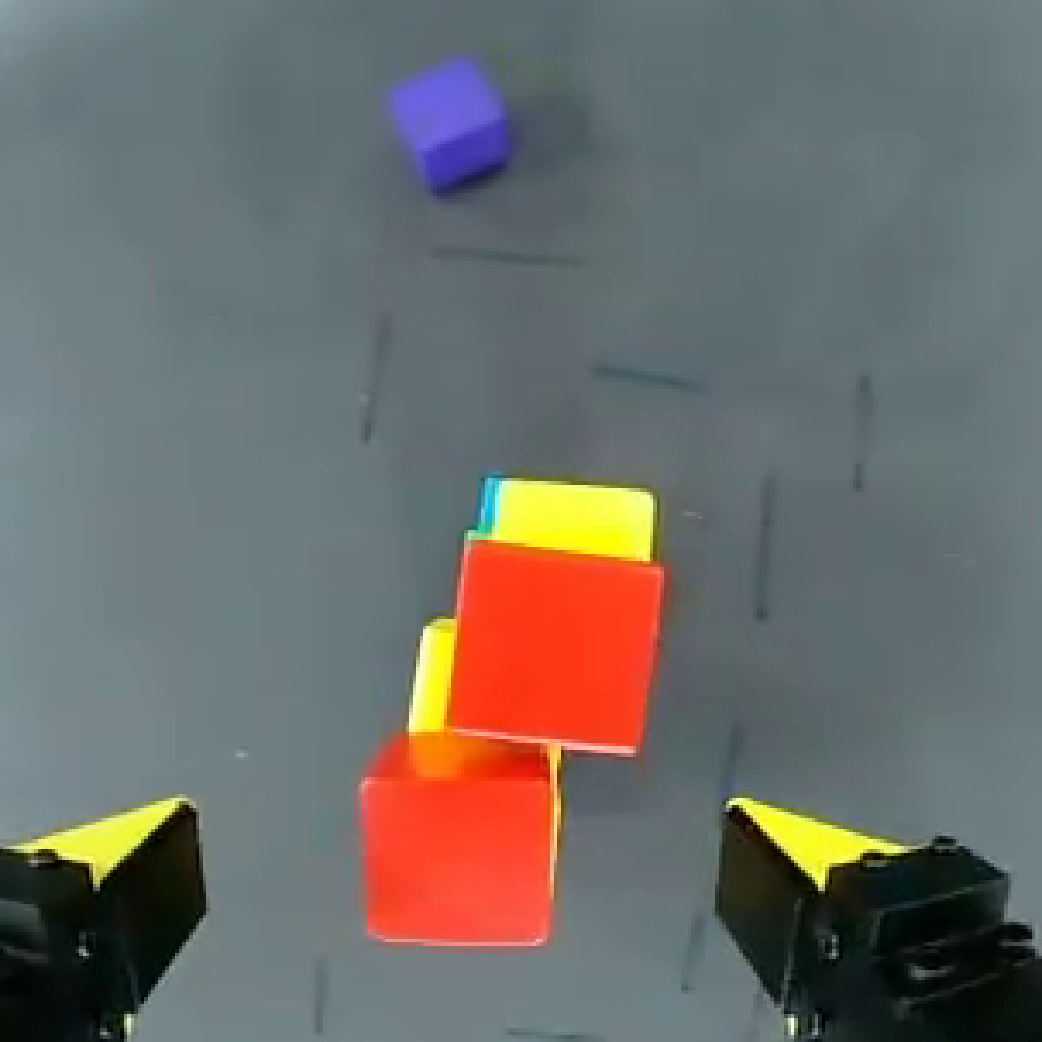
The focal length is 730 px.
How far is the red cube at (x=558, y=631) from where the picture was taken? A rough figure will do. Approx. 107 millimetres.
The red cube at (x=558, y=631) — how wide is it in reality? A rough figure will do. Approx. 29 millimetres.
For the log: distance between the purple cube at (x=452, y=125) and the red cube at (x=558, y=631)? A rough figure will do. Approx. 175 millimetres.
